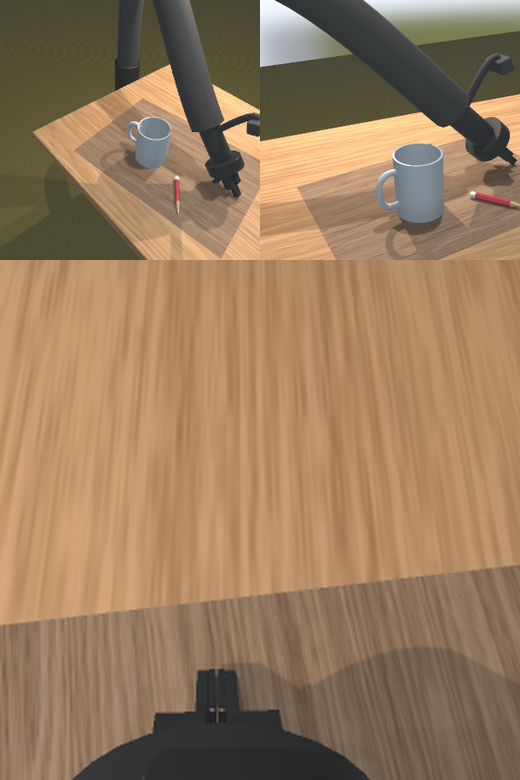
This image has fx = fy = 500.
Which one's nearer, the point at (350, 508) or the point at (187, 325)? The point at (350, 508)
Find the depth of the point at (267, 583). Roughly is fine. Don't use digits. Seven inches
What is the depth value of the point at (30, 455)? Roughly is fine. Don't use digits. Eight inches
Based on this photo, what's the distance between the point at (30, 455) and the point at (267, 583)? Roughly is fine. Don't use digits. Four inches
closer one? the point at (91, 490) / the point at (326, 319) The point at (91, 490)
